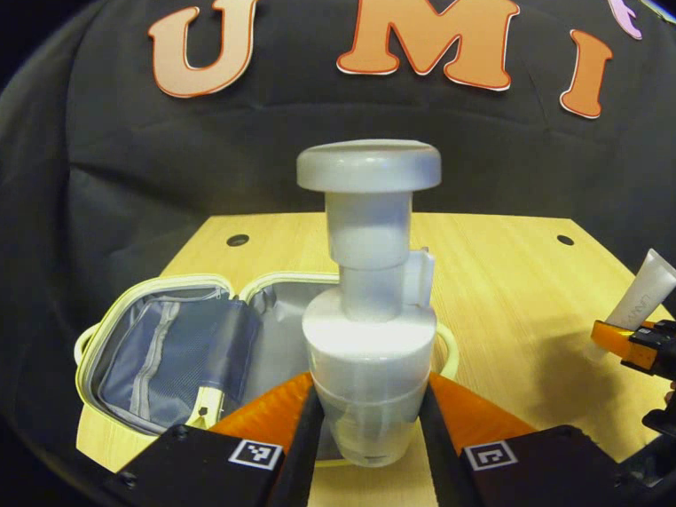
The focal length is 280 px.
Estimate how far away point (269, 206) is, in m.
0.70
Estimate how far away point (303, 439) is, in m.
0.08
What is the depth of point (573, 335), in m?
0.40
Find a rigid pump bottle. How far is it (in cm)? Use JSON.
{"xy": [370, 319], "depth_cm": 9.1}
